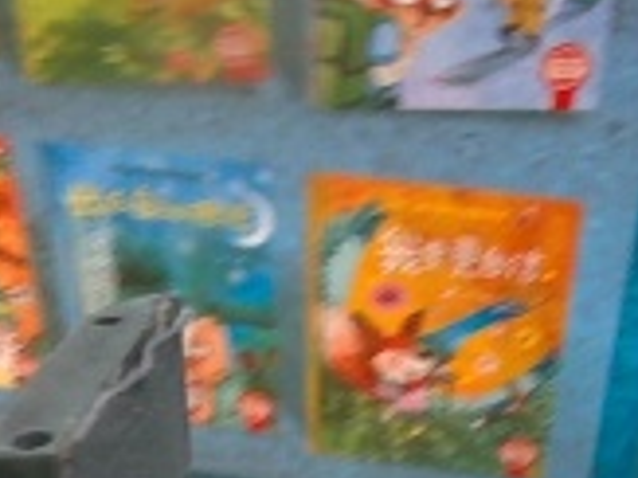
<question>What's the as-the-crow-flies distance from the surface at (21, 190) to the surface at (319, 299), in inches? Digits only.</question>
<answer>1.2</answer>
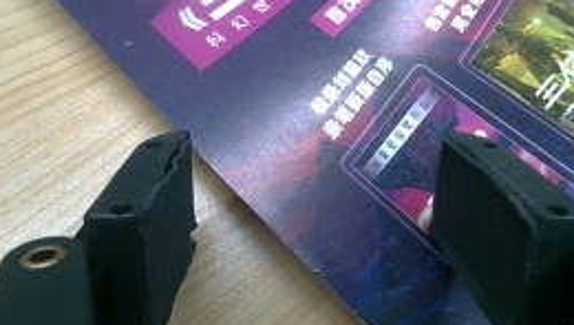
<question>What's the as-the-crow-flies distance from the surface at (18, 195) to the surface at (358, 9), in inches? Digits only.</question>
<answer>3.9</answer>
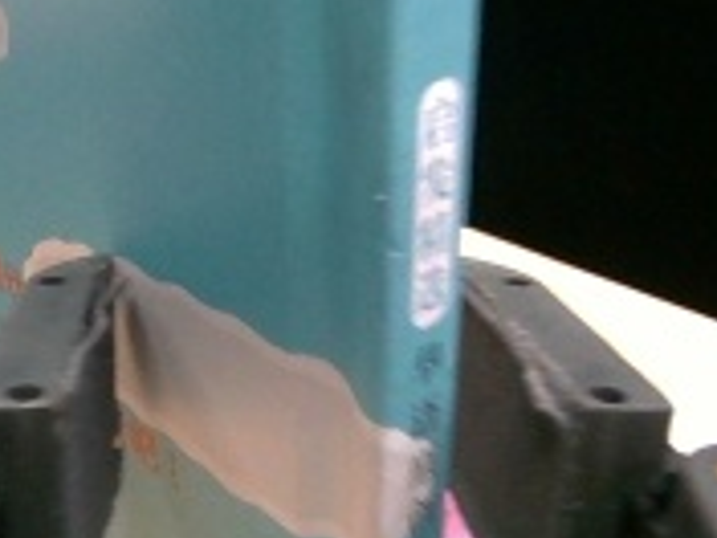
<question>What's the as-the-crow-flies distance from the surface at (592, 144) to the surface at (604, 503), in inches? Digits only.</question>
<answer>61.2</answer>
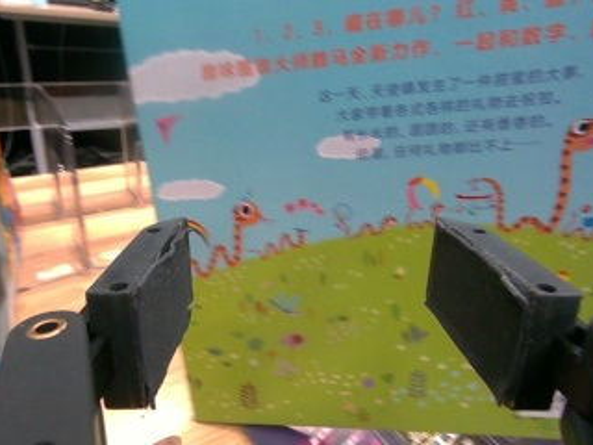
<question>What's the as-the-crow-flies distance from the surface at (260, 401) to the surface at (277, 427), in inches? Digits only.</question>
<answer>1.0</answer>
